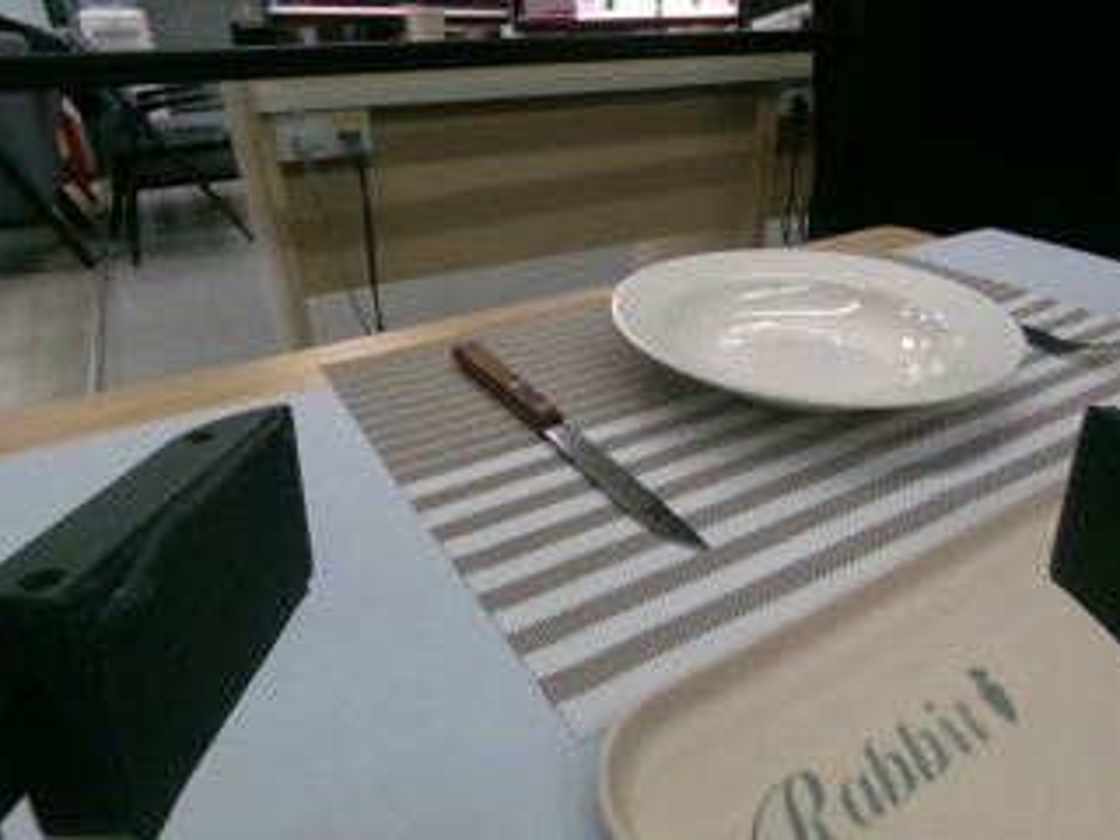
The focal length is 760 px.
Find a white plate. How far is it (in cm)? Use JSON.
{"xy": [817, 330], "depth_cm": 46.0}
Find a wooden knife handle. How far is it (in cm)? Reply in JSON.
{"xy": [477, 358], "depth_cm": 41.9}
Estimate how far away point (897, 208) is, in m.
1.469
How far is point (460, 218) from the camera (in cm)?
167.3
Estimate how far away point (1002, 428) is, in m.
0.371
